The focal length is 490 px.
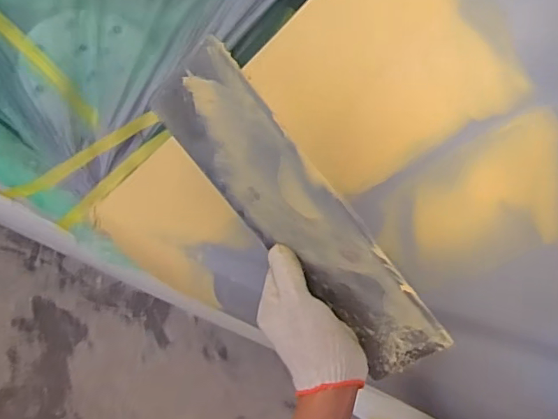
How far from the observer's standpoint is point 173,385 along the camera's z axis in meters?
1.512

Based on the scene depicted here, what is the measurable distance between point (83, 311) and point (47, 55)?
1075 mm

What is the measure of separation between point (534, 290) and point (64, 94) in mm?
598

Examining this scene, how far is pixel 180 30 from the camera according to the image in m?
0.632

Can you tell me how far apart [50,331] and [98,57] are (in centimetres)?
115.5

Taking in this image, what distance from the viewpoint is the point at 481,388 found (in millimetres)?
579

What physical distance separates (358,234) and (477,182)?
8.10 inches

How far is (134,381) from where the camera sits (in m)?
1.537

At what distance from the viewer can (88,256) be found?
69.9 cm

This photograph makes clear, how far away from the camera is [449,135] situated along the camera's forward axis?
0.546m

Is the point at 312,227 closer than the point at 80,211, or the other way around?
the point at 312,227

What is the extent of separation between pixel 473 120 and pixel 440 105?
1.64 inches

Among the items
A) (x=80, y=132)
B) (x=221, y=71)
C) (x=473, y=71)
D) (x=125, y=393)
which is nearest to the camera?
(x=221, y=71)

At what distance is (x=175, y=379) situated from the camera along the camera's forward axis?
1.511 meters

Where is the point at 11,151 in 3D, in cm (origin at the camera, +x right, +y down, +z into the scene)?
(-29.6, -6.9, 63.2)

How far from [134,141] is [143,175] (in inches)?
1.68

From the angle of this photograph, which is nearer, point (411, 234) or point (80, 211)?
point (411, 234)

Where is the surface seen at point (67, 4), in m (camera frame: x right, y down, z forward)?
(-0.229, -0.231, 0.599)

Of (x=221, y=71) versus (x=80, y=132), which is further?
(x=80, y=132)

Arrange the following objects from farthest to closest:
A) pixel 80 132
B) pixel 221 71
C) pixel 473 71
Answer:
1. pixel 80 132
2. pixel 473 71
3. pixel 221 71

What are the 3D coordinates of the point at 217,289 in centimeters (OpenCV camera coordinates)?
(-6.8, 9.6, 63.4)

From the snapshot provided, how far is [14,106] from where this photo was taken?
0.622m

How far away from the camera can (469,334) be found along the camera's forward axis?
57.2 centimetres
